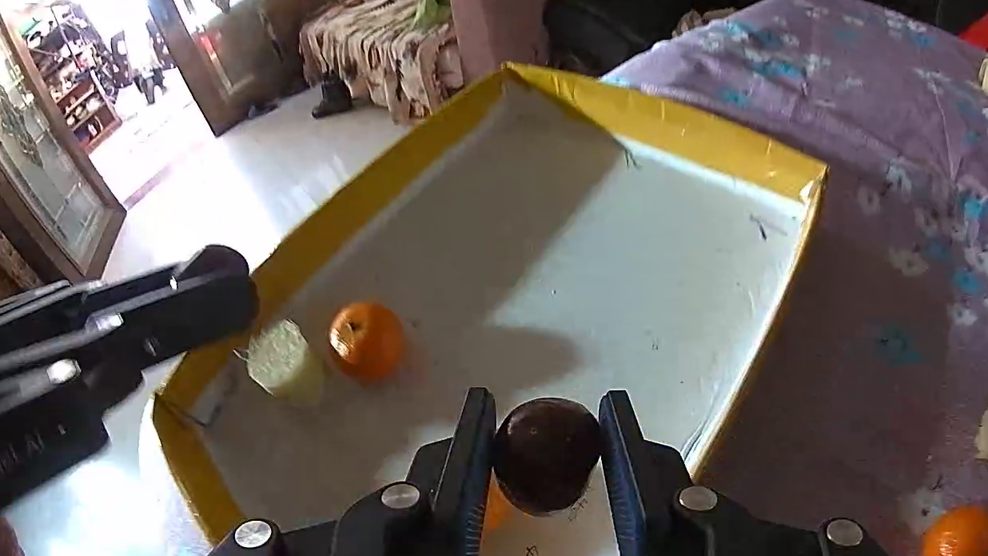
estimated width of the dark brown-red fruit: 1 inch.
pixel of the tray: [678, 117]
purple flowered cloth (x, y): [950, 221]
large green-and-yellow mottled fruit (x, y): Large green-and-yellow mottled fruit not visible.
